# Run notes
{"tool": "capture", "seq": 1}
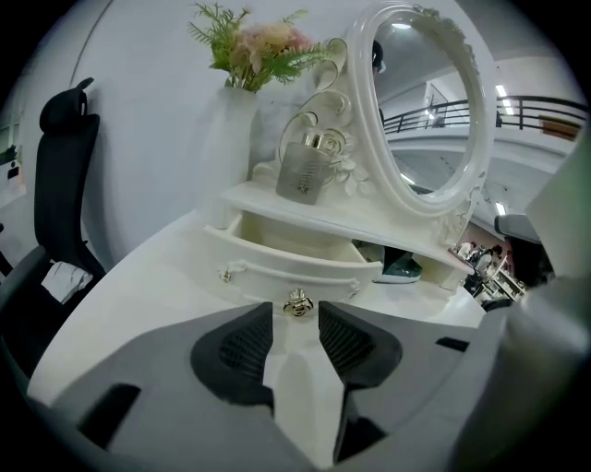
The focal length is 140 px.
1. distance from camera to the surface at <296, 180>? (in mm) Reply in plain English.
The depth is 180 mm.
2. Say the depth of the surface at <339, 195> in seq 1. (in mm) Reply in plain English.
The surface at <339, 195> in seq 1 sits about 270 mm away.
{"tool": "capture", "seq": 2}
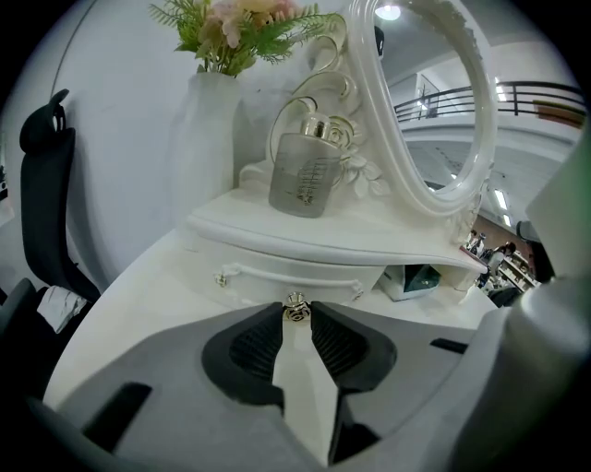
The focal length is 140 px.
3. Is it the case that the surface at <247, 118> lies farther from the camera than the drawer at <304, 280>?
yes
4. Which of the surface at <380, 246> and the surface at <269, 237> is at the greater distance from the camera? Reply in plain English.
That would be the surface at <380, 246>.
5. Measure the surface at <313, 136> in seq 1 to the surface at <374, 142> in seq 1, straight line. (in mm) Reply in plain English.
138 mm
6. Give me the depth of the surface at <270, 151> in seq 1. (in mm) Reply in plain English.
About 256 mm from the camera.
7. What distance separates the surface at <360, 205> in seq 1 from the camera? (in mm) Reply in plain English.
The camera is 284 mm from the surface at <360, 205> in seq 1.
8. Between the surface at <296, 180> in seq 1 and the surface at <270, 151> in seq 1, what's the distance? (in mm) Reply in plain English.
134 mm or so.
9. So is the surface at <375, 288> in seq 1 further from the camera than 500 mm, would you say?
no
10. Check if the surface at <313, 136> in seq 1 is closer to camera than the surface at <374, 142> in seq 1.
yes
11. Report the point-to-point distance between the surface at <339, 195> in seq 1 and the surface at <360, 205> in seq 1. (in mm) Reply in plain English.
Roughly 57 mm in a straight line.
